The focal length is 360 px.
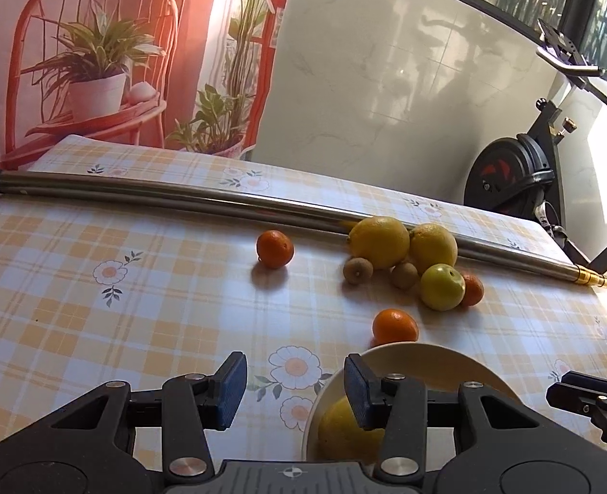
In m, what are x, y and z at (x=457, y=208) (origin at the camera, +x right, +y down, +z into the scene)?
(0.265, -0.069, 0.578)

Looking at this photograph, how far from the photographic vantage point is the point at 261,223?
1.281 ft

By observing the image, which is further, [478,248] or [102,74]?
[102,74]

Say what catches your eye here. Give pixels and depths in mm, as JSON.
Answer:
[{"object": "checked tablecloth", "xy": [59, 297], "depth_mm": 245}, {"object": "exercise bike", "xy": [521, 176], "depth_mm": 1149}]

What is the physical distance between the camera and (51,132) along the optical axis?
524 millimetres

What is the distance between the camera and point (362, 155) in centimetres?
152.2

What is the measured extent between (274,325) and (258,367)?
1.70 inches

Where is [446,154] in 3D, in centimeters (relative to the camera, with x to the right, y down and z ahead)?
(66.2, -43.6, 154.5)

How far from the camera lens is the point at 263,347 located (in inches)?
10.37

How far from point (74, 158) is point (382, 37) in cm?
123.3

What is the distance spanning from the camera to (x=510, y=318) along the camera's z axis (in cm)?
36.4

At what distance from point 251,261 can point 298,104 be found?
1173 millimetres

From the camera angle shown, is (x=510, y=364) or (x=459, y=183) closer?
(x=510, y=364)

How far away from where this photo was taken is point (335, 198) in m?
0.484

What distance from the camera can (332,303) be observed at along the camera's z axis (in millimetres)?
320

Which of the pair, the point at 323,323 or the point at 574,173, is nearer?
the point at 323,323

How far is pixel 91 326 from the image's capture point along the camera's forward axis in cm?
23.4

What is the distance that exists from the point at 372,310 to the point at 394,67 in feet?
4.242
